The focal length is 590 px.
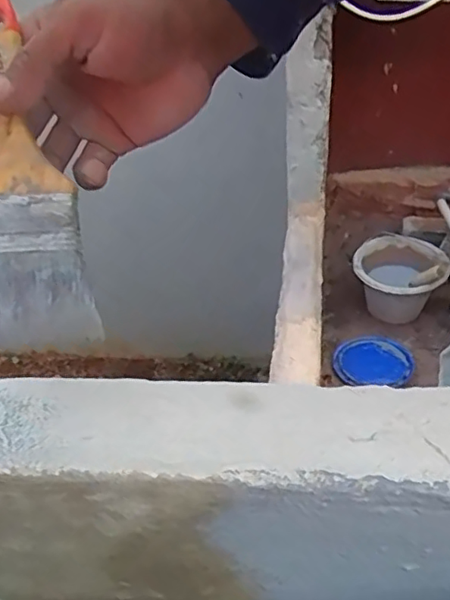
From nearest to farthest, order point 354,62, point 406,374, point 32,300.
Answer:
point 32,300 → point 406,374 → point 354,62

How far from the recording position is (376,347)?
1.53 meters

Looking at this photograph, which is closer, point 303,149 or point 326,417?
point 326,417

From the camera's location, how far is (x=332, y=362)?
59.88 inches

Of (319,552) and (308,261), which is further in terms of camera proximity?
(308,261)

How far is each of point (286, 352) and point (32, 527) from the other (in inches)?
36.03

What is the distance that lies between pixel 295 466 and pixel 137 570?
0.16 metres

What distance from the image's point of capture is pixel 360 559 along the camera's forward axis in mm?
366

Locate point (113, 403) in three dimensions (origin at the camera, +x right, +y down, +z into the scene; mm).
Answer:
(-75, 70, 389)

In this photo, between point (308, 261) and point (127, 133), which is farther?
point (308, 261)

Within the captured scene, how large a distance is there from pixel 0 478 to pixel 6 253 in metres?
0.14

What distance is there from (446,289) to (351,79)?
64.0cm

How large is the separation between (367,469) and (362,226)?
68.44 inches

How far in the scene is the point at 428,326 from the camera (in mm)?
1575

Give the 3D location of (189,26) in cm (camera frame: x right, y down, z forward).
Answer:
(-2.0, -15.2, 34.8)

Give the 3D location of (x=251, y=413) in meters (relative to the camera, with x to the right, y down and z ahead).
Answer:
(0.017, 0.073, 0.370)

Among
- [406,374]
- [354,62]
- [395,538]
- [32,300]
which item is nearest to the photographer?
[32,300]

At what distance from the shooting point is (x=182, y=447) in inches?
13.89

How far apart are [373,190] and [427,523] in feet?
5.70

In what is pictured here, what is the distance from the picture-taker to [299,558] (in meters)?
0.37

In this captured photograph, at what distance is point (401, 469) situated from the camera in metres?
0.33

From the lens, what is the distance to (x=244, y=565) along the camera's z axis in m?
0.38

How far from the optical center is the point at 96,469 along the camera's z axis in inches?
13.38
